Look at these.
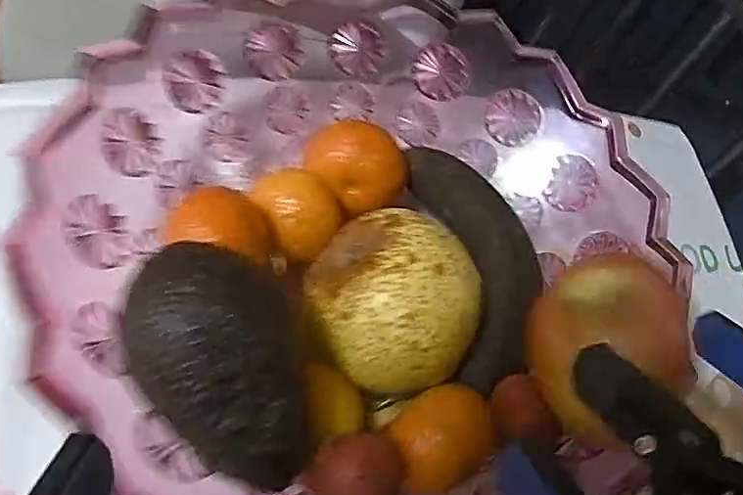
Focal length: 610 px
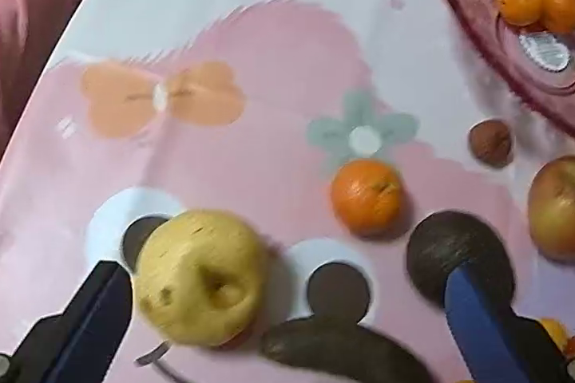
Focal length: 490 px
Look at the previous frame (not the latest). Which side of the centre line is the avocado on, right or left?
left
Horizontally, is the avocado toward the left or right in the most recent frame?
right
